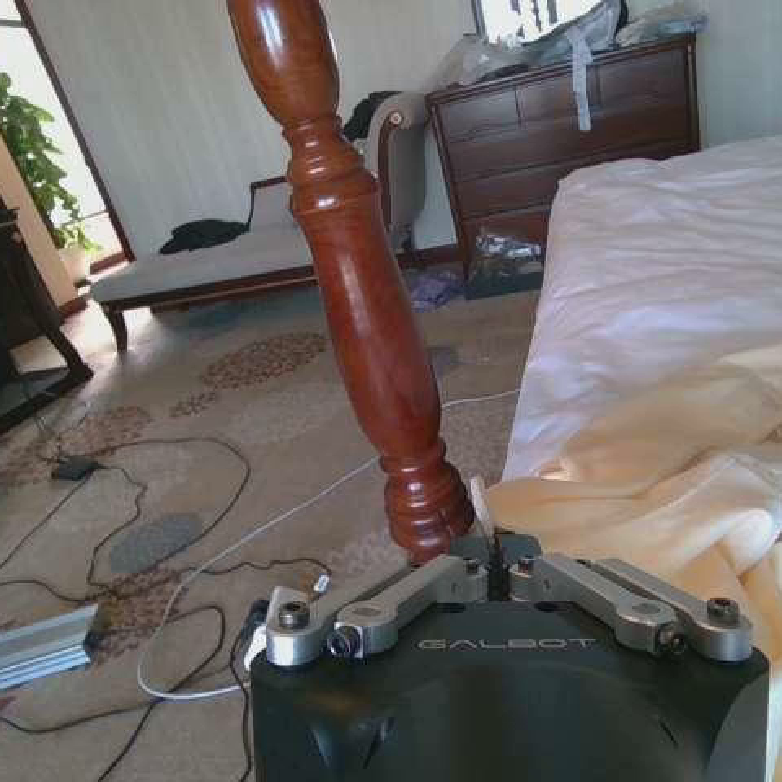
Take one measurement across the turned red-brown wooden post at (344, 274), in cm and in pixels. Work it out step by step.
Physical size ≈ 7.8 cm
Edges: (318, 283), (394, 259)
Size in pixels = √((394 − 318)² + (283 − 259)²) = 80 px
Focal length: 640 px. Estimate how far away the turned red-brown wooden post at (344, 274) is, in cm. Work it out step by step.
Depth = focal length × physical size ÷ size in pixels = 640 × 7.8 ÷ 80 = 62.4 cm
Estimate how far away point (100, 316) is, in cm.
442.2
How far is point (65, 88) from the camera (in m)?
3.635
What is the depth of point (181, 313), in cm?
393.7
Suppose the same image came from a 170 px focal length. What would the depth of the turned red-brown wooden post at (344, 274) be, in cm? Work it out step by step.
Depth = focal length × physical size ÷ size in pixels = 170 × 7.8 ÷ 80 = 16.6 cm
